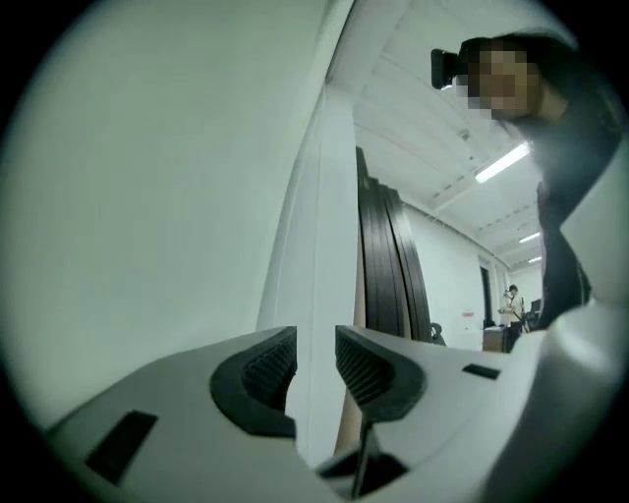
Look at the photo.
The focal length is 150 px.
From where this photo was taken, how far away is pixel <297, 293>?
27.2 cm

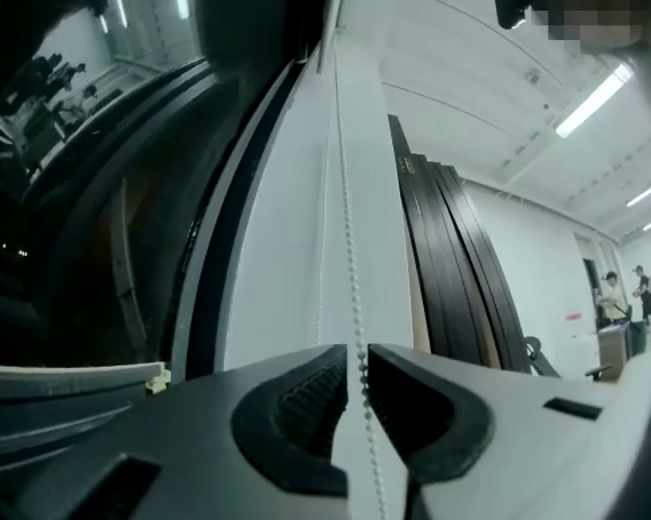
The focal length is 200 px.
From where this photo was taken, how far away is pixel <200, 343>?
20.5 cm

